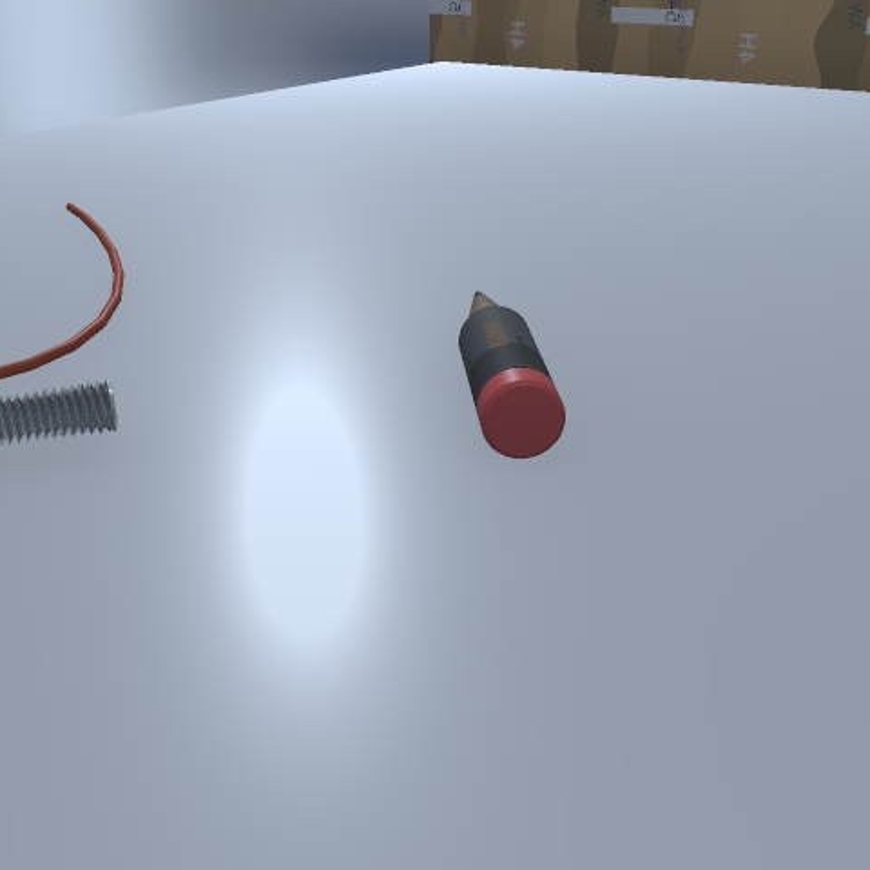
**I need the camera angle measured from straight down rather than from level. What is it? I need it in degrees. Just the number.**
66

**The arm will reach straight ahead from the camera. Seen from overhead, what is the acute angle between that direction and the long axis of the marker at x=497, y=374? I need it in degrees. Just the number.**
4

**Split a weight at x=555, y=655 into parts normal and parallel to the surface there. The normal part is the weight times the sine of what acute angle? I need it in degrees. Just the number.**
90

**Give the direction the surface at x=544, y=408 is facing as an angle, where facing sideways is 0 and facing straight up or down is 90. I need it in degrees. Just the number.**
0

